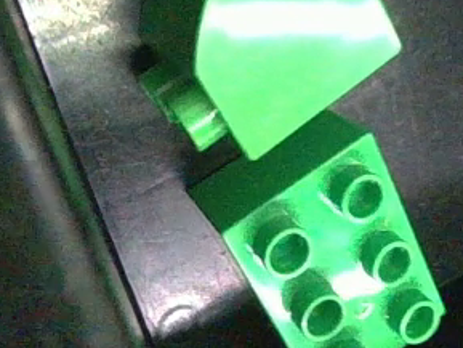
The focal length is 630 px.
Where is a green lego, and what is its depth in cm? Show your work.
Position in the image: (310, 217)
Edge pixels: (259, 301), (403, 211)
Span in pixels = sqrt((403 - 259)**2 + (301 - 211)**2) = 170 px
True span ~ 3.1 cm
Depth = focal length * true span / span in pixels = 630 * 3.1 / 170 = 11.5 cm
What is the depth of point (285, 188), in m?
0.106
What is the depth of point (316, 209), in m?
0.110
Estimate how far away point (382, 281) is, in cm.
11.7
